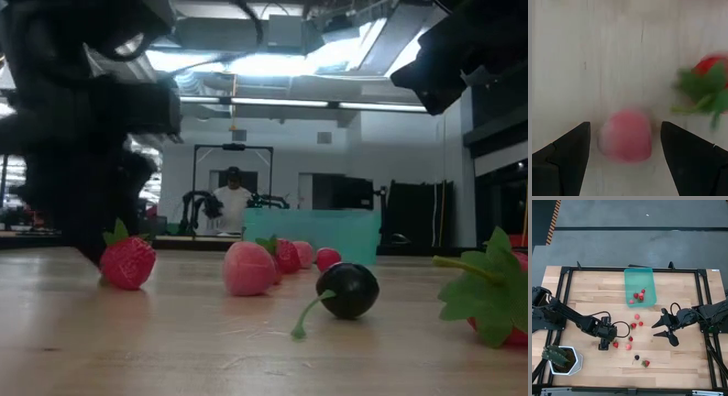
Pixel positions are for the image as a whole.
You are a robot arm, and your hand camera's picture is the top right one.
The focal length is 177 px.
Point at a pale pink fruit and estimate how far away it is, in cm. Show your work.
Location: (626, 142)
Edge pixels: (598, 135), (651, 135)
Size in the image = 651 − 598 = 53 px
Real size ≈ 3.0 cm
Depth = focal length × real size / size in the image = 177 × 3.0 / 53 = 10.0 cm
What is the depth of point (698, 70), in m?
0.09
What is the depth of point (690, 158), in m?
0.07
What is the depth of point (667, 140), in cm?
9.1
